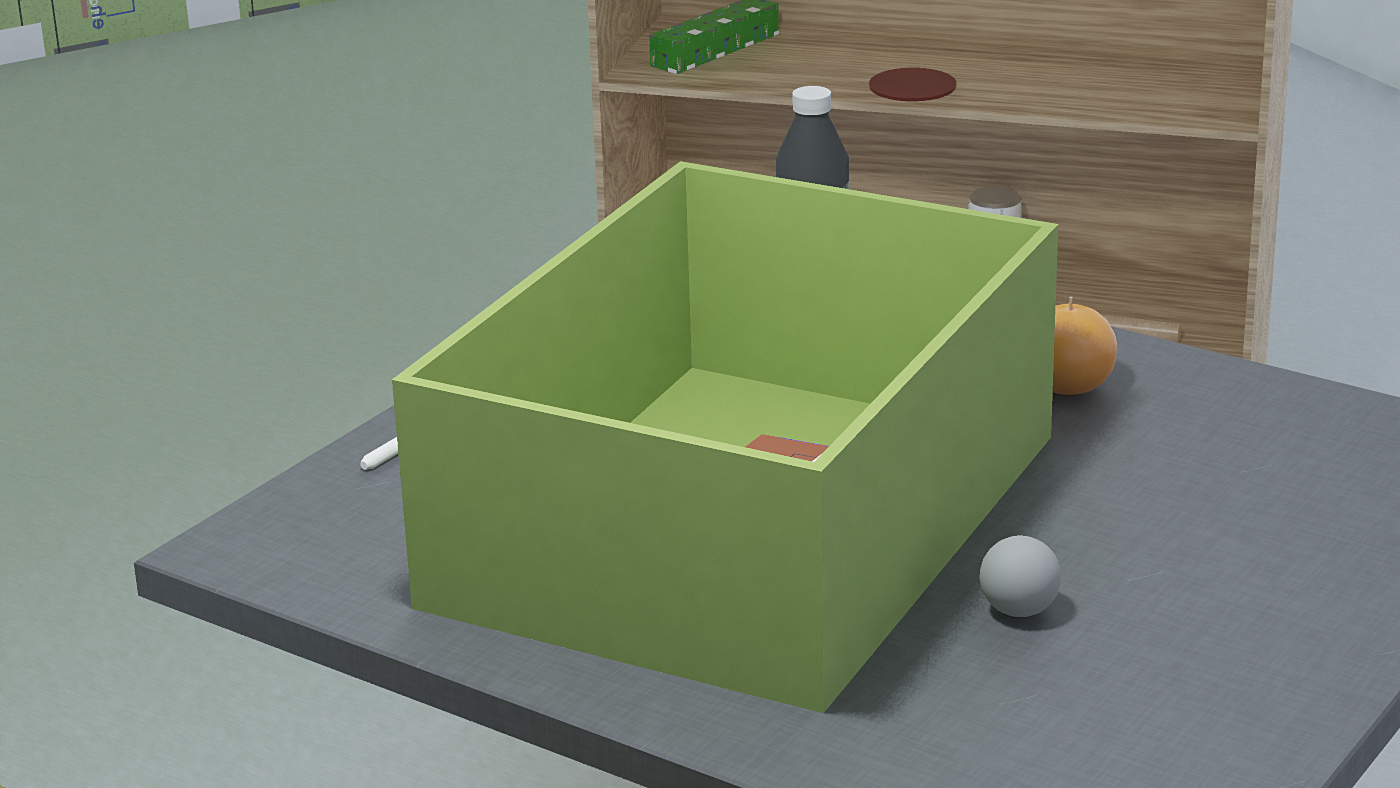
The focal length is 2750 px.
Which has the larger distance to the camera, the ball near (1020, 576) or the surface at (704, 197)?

the surface at (704, 197)

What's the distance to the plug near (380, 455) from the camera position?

2.00 m

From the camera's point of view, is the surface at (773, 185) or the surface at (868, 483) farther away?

the surface at (773, 185)

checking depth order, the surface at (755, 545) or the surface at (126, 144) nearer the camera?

the surface at (755, 545)

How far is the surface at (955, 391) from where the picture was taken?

1.81 m

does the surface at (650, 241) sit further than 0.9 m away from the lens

yes

